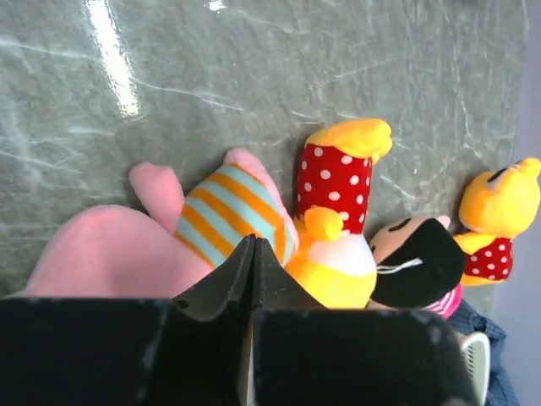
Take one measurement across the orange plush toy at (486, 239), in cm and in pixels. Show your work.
True size ≈ 18.7 cm
Edge pixels: (472, 285), (512, 164)
Size in pixels = √((512 − 472)² + (285 − 164)²) = 127 px
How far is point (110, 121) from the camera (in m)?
0.217
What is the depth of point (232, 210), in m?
0.221
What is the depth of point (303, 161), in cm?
28.1
